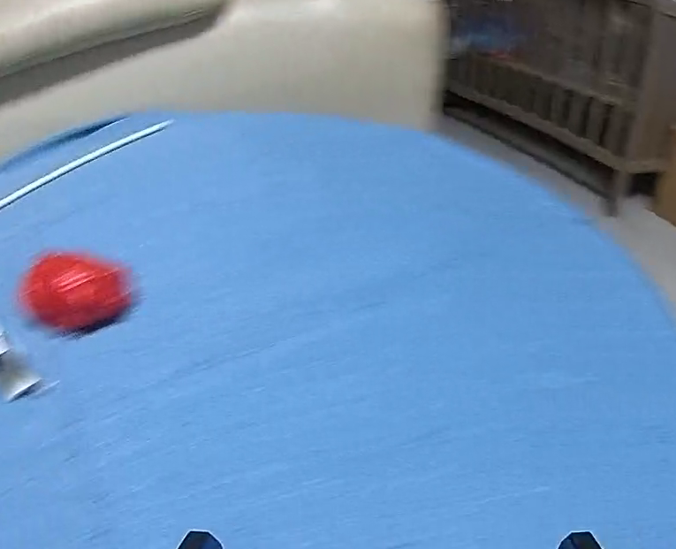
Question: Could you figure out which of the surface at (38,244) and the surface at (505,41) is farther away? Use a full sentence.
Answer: Of the surface at (38,244) and the surface at (505,41), the camera is farther from the surface at (505,41).

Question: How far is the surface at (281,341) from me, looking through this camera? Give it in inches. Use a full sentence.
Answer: The surface at (281,341) appears at a camera distance of 12.4 inches.

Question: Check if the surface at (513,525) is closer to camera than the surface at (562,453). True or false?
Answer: true

